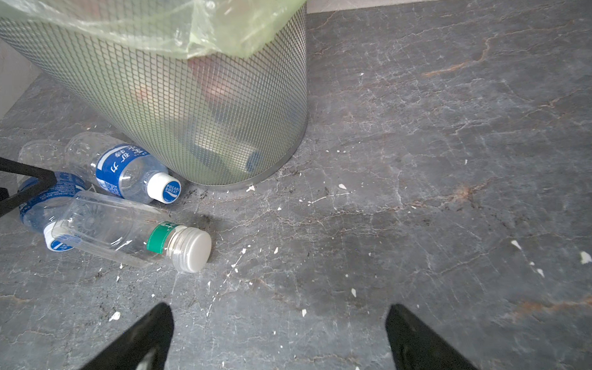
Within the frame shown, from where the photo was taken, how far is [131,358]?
6.4 cm

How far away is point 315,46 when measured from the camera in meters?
0.378

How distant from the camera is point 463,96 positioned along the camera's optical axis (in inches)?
11.56

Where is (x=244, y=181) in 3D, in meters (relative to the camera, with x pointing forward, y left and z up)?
(0.263, 0.064, 0.004)

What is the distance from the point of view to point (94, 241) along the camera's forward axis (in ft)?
0.669

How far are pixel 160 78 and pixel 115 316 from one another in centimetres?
24.6

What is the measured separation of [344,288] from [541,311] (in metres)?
0.153

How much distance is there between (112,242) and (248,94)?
0.188 m

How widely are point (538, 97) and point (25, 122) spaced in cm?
84.3

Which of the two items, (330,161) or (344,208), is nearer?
(344,208)

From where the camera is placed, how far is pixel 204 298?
22.4 centimetres

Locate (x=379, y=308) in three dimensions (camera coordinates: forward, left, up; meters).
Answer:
(0.204, -0.075, -0.105)

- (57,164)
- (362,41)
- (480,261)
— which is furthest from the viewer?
(362,41)

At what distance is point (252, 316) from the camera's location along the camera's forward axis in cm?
21.2

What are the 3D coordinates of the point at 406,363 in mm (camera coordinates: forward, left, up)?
(84, -40, -62)

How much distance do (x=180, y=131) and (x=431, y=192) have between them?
254mm

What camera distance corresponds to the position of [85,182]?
11.86 inches

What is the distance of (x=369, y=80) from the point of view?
1.073 ft

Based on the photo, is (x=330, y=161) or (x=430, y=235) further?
(x=330, y=161)

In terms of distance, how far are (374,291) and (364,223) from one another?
6.2cm

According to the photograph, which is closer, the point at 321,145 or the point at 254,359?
the point at 254,359

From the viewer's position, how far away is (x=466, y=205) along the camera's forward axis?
235 mm

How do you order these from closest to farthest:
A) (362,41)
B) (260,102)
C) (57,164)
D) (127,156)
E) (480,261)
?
1. (260,102)
2. (480,261)
3. (127,156)
4. (57,164)
5. (362,41)
